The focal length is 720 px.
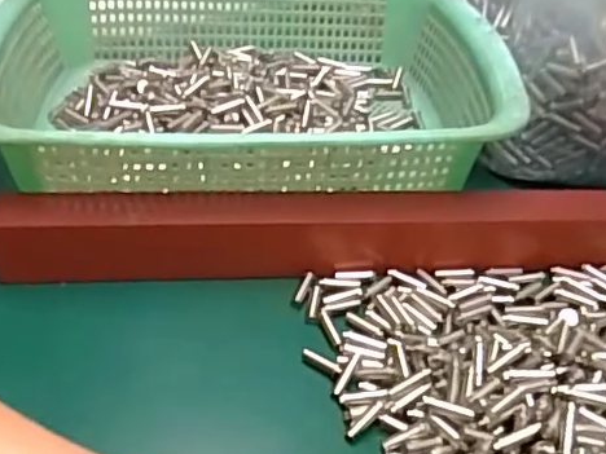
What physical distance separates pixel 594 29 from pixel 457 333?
209mm

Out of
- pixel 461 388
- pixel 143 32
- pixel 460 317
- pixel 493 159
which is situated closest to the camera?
pixel 461 388

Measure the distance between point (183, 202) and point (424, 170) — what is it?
0.414ft

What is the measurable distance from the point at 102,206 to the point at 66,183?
2.2 centimetres

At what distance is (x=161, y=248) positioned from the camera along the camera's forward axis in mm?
360

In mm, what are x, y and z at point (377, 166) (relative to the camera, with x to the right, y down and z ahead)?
(38, -31, 370)

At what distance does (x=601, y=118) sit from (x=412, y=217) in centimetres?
13.0

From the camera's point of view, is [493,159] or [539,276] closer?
[539,276]

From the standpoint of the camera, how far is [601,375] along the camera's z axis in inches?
11.89

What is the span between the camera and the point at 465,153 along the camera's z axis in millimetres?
375

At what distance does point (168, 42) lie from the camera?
1.718 feet

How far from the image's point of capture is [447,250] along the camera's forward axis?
386 millimetres

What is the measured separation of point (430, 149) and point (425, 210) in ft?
0.104

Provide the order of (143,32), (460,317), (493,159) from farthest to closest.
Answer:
(143,32)
(493,159)
(460,317)

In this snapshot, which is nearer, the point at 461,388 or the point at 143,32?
the point at 461,388

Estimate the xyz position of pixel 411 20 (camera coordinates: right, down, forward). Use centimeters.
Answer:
(7.8, -14.9, 51.0)

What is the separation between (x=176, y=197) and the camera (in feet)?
1.204

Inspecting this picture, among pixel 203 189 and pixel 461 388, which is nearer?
pixel 461 388

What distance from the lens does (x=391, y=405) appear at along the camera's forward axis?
31.2 cm

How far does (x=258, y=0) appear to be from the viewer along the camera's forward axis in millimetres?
513

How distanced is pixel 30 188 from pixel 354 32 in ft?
0.883

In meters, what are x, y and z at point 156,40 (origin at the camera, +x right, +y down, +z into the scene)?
(-0.106, -0.135, 0.523)

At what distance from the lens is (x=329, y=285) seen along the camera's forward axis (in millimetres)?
372
